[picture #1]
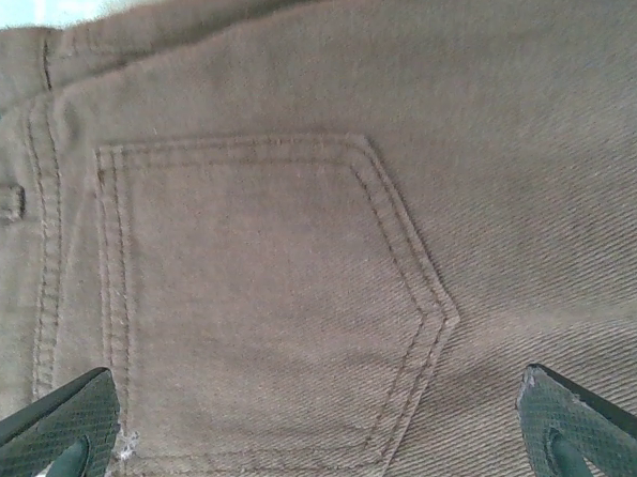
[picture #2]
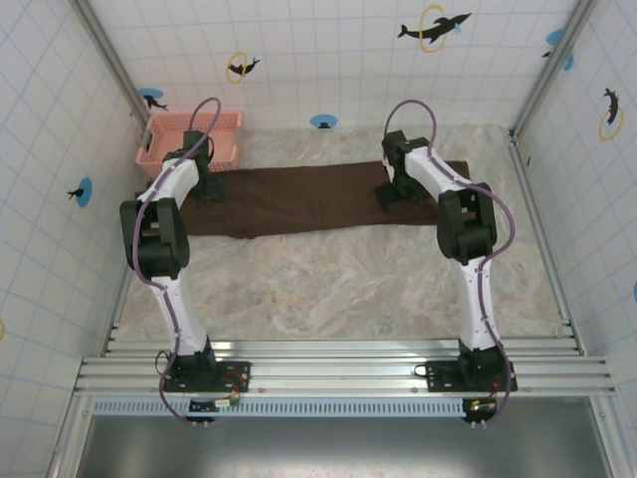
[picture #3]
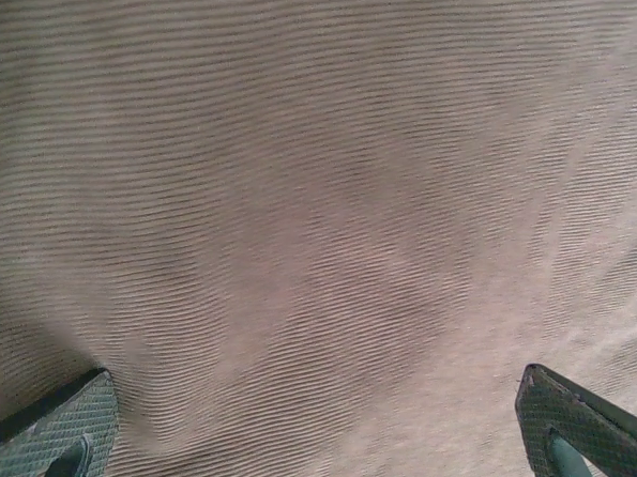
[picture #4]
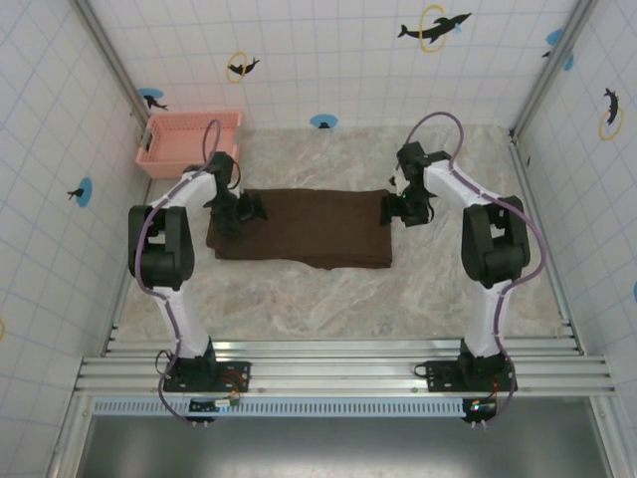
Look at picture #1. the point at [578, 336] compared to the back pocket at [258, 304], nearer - The point at [578, 336].
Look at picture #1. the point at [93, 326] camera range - 19.2 centimeters.
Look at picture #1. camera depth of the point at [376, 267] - 15.0 centimeters.
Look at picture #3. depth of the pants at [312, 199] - 9.4 centimeters.
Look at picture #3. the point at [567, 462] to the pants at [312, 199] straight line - 7.4 centimeters.
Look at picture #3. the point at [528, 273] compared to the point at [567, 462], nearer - The point at [567, 462].
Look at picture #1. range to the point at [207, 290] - 16.8 centimeters.
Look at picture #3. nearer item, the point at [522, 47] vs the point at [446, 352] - The point at [522, 47].
